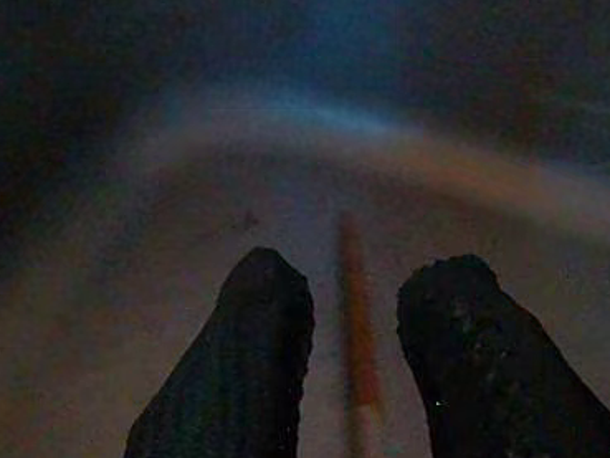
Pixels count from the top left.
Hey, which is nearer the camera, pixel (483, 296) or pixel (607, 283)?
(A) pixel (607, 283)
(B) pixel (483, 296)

(B) pixel (483, 296)

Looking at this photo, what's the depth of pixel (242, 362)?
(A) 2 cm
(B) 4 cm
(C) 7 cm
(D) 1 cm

(C) 7 cm

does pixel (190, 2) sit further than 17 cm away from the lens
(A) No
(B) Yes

(B) Yes

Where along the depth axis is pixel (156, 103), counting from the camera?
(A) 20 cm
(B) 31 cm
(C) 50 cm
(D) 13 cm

(B) 31 cm

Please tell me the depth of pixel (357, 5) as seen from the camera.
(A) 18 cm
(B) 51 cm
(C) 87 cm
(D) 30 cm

(D) 30 cm

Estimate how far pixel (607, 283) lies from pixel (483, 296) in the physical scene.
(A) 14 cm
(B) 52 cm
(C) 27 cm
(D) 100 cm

(C) 27 cm

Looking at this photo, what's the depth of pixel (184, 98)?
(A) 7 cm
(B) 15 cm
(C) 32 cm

(C) 32 cm

